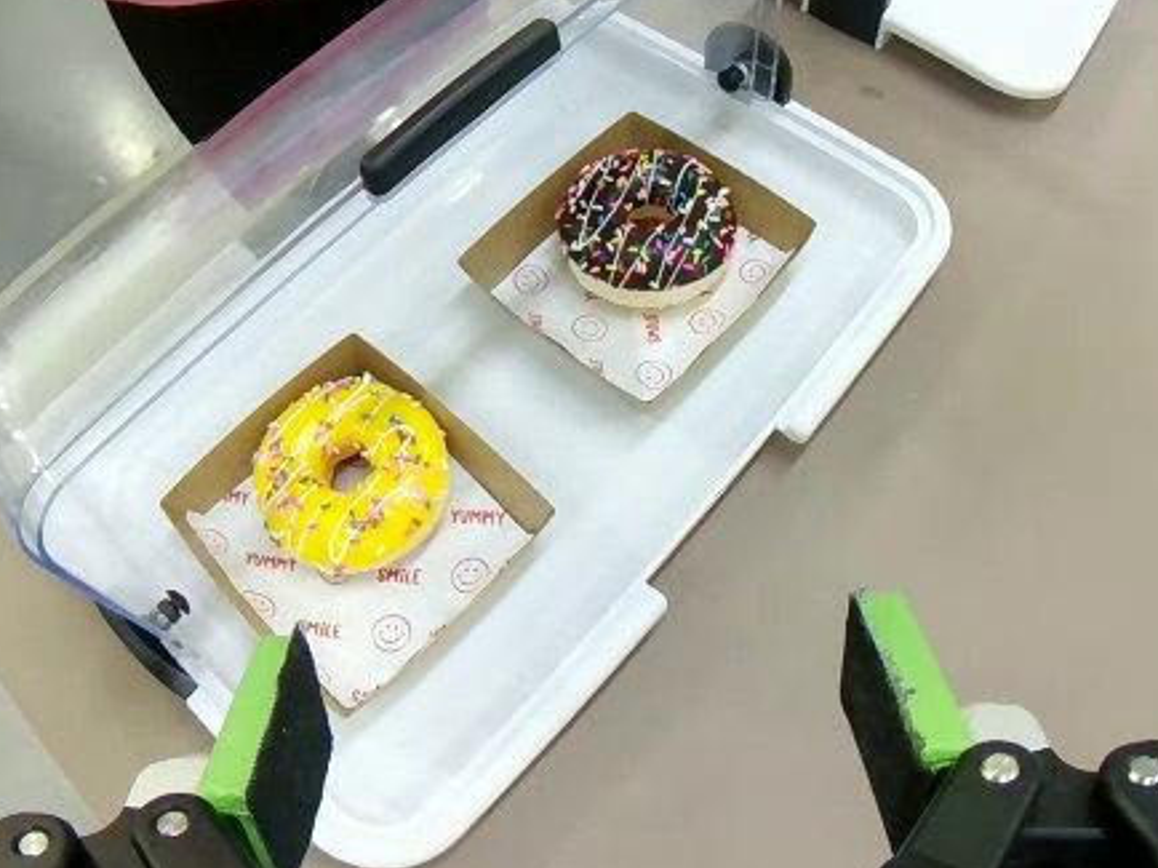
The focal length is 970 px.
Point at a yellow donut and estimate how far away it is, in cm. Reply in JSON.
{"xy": [374, 524], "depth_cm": 42.1}
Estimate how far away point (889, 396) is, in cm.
47.8
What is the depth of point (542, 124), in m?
0.58
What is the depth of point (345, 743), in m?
0.40
